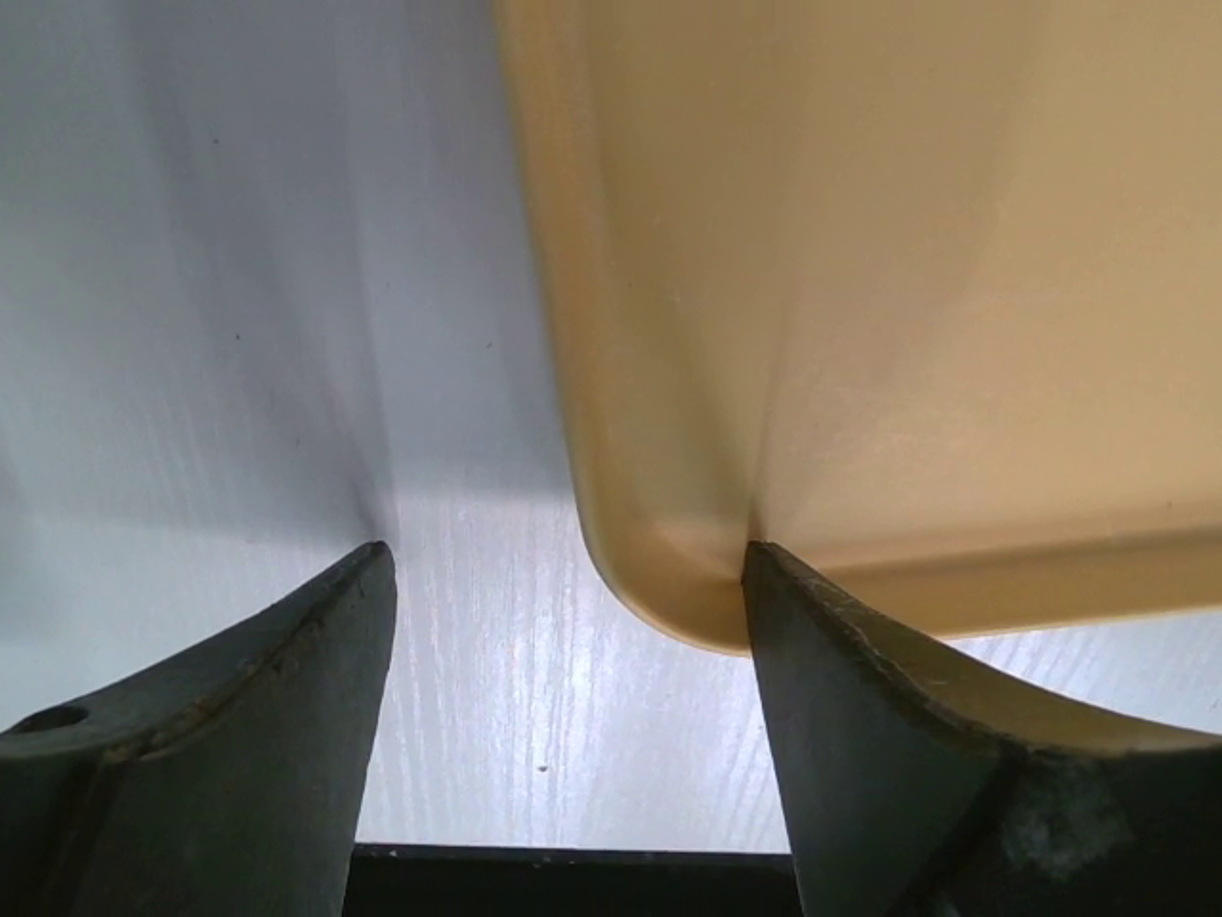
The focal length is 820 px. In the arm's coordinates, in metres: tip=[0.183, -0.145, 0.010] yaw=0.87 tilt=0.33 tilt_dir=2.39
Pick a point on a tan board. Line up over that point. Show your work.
Tan board: at (957, 239)
Going straight down, the gripper lands at: (568, 543)
Gap right in the image ≈ 0.059 m
Gap up in the image ≈ 0.057 m
Image right, in the arm's axes = (cos(yaw), sin(yaw)) = (cos(0.87), sin(0.87)) = (0.645, 0.764)
Image up, in the arm's axes = (-sin(yaw), cos(yaw)) = (-0.764, 0.645)
Move = gap right × image right + gap up × image up = 0.059 × (0.645, 0.764) + 0.057 × (-0.764, 0.645) = (-0.005, 0.082) m
Goal = tip + move = (0.183, -0.145) + (-0.005, 0.082) = (0.178, -0.063) m
Length of the move = √((-0.005)² + 0.082²) = 0.082 m
Lined up to begin with (within 0.02 m)? 0.082 ≥ 0.02, so no
